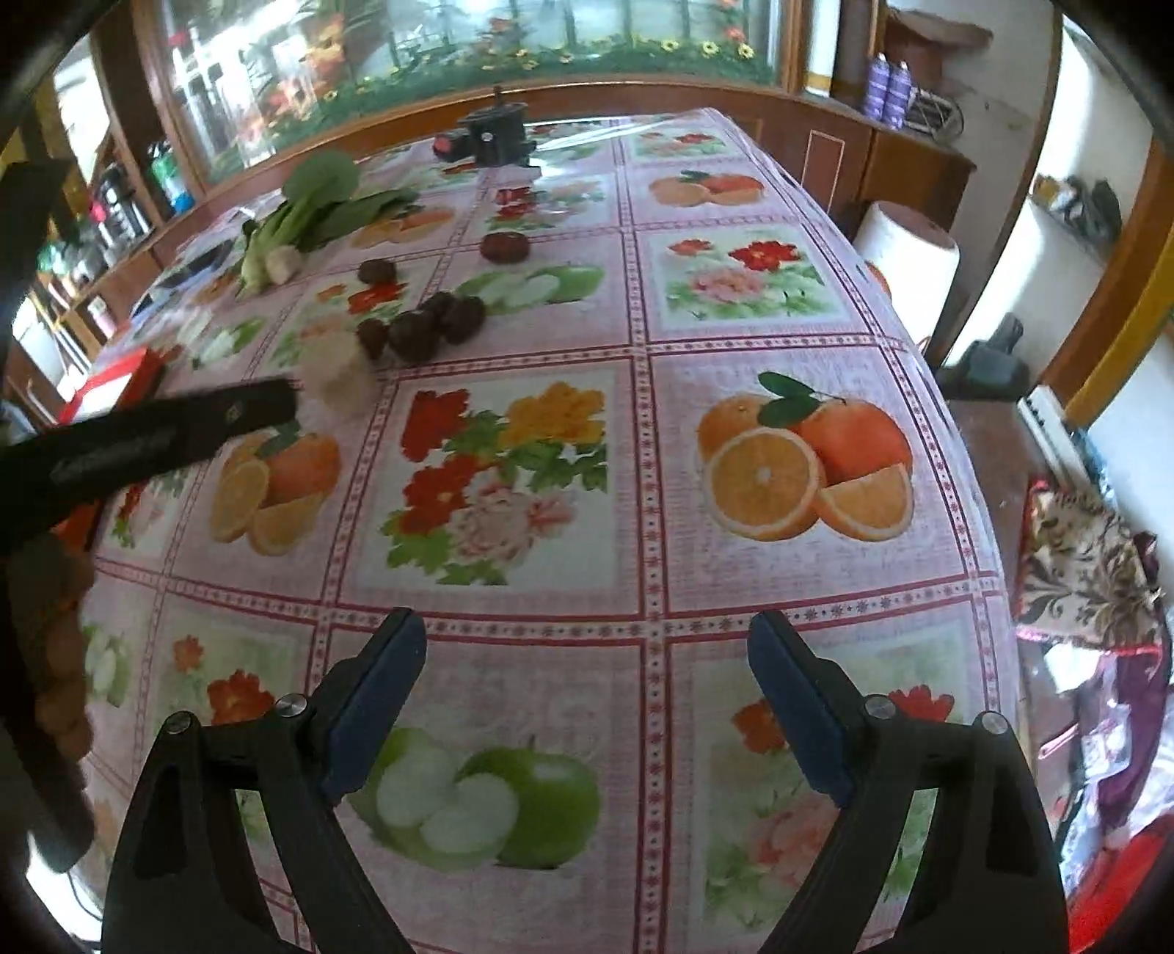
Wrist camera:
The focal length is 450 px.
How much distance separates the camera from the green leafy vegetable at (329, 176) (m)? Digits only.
0.315
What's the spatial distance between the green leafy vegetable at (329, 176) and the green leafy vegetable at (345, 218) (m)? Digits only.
0.073
